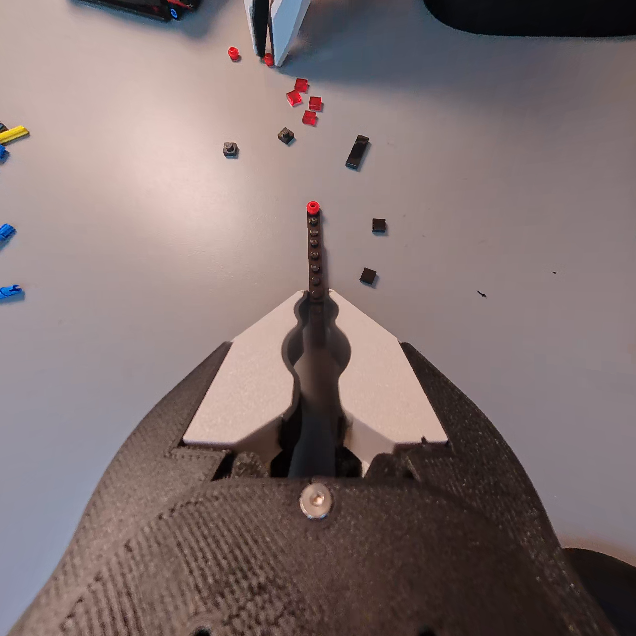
ok so pixel column 366, row 414 and pixel column 627, row 292, which one is further away from the camera in this shot
=> pixel column 627, row 292
Distance, pixel column 366, row 414 to pixel column 627, row 292?
=> 18.8 cm
I wonder if pixel column 328, row 269 is further away from the camera than pixel column 496, row 454. (yes/no)
=> yes
Does pixel column 236, row 121 sit beyond the 30 cm mark from the camera? (yes/no)
=> no
how much further back is pixel column 31, row 454 compared to pixel column 232, row 442
=> 7.4 cm
Calculate the distance from pixel column 328, row 269 to pixel column 31, row 454.
=> 18.6 cm
